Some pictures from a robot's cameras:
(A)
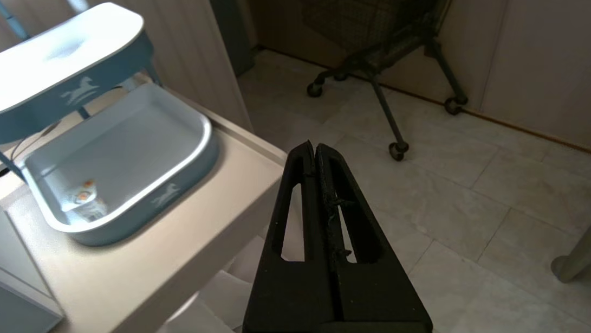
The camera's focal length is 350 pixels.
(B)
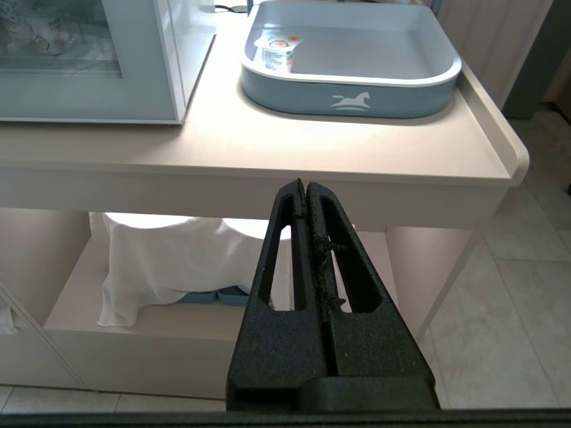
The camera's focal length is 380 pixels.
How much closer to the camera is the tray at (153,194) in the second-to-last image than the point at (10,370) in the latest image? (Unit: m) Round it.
0.4
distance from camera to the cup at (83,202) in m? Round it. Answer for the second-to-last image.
0.6
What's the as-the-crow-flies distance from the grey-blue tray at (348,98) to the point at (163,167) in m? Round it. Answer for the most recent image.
0.3
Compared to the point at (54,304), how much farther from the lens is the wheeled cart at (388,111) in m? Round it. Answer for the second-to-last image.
1.2
